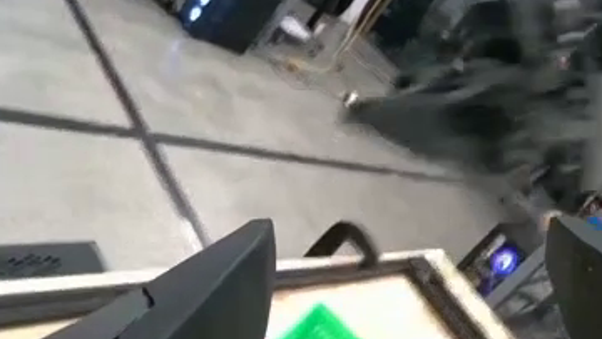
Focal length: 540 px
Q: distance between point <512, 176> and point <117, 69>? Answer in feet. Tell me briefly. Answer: About 8.5 feet.
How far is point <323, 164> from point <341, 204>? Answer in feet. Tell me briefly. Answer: approx 1.1 feet
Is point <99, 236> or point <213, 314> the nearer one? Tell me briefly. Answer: Should be point <213, 314>.
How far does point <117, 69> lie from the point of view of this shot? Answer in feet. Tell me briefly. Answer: 8.6 feet.
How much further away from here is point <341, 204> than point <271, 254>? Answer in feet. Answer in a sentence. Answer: It's 9.2 feet deeper.
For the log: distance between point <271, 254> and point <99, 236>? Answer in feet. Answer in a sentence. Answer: The distance is about 5.8 feet.
